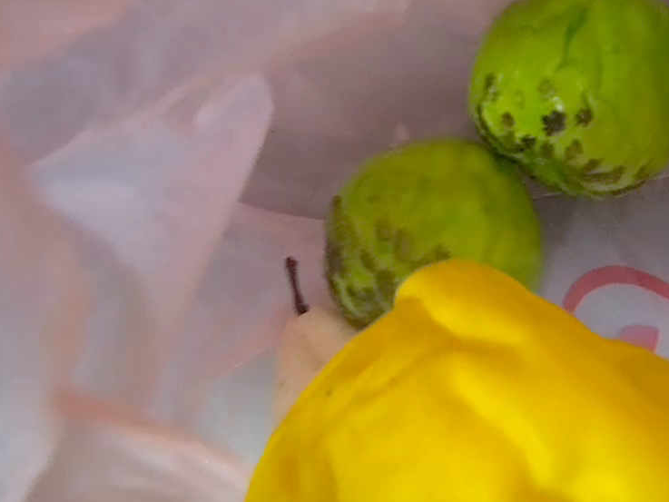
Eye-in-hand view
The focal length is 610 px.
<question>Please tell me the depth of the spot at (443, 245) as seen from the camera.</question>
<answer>It's 185 mm away.</answer>
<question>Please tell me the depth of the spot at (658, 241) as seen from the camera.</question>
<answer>It's 217 mm away.</answer>
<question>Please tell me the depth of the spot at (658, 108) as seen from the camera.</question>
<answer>It's 172 mm away.</answer>
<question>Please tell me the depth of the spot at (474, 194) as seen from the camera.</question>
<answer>It's 188 mm away.</answer>
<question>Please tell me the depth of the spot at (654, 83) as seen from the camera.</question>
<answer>It's 170 mm away.</answer>
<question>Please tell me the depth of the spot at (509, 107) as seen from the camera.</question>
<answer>It's 184 mm away.</answer>
